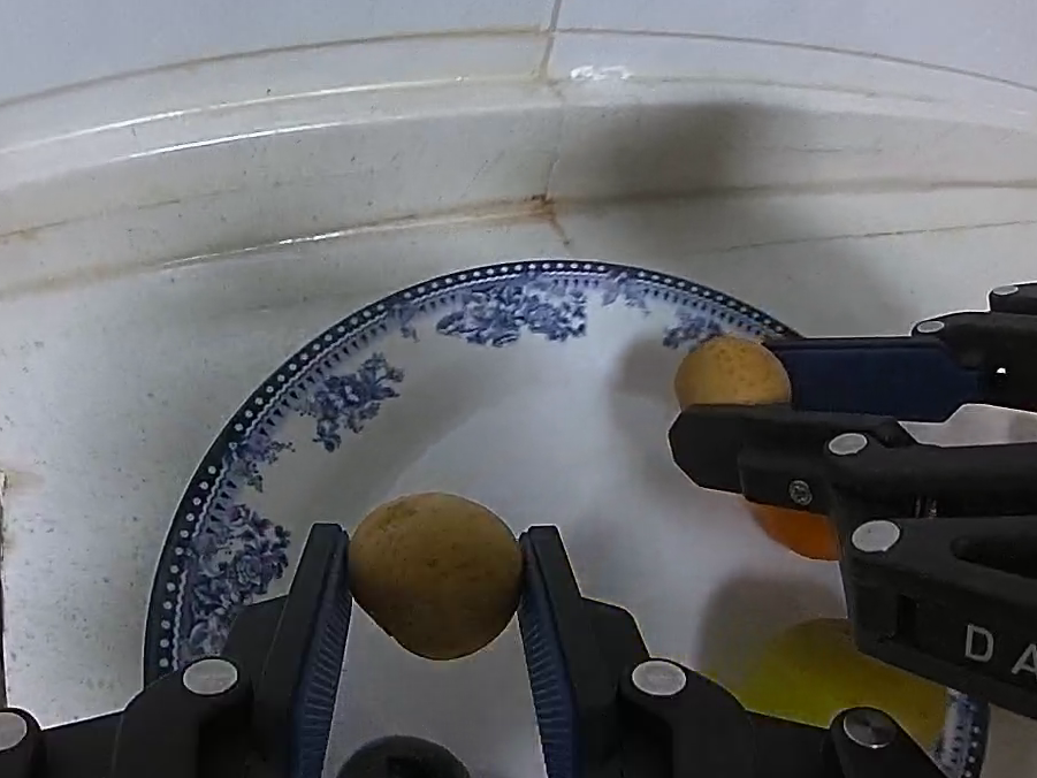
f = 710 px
breadth of the small brown round fruit: 1.1 inches.
the blue-and-white plate or the small brown round fruit in front: The small brown round fruit.
